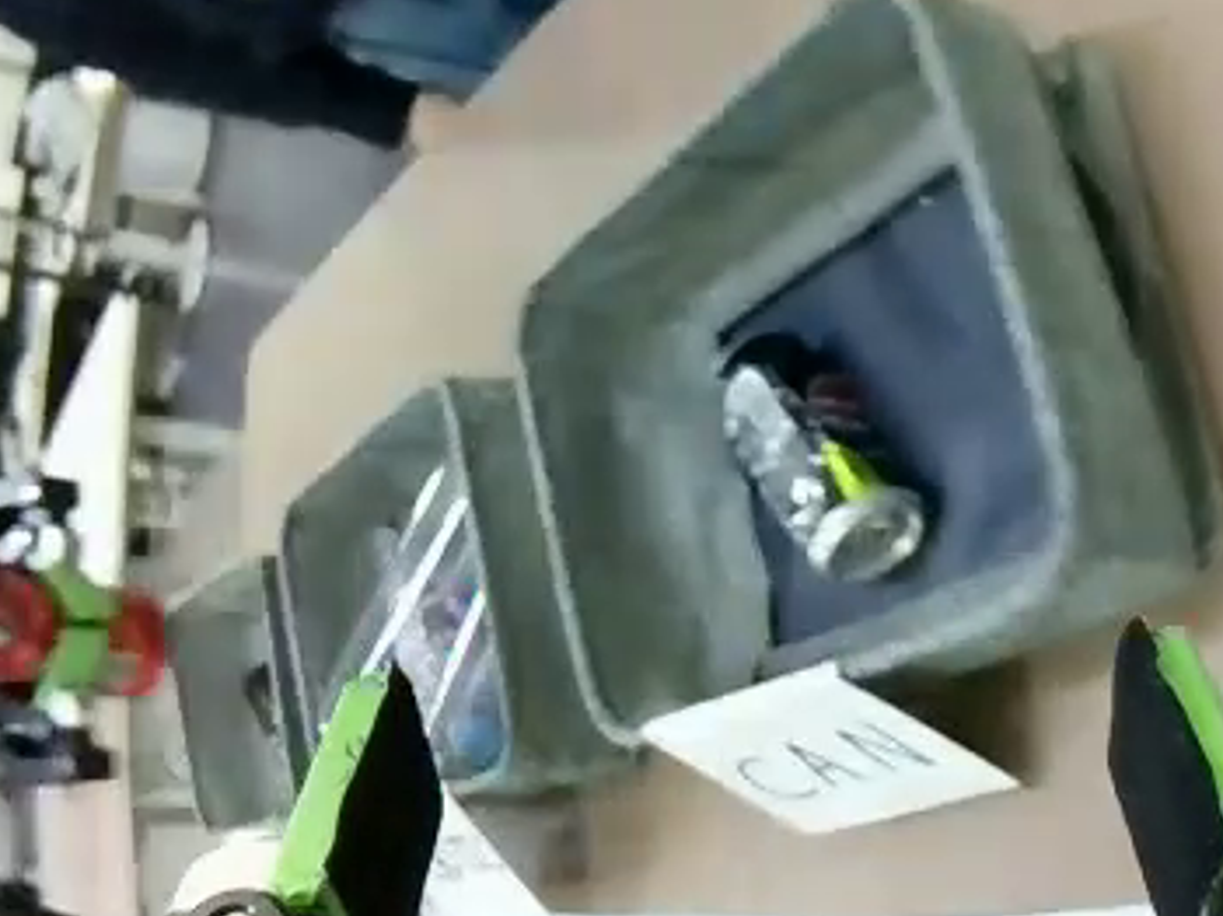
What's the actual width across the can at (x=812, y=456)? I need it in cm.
around 5.4 centimeters
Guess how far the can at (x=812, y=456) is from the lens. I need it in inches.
around 20.3 inches
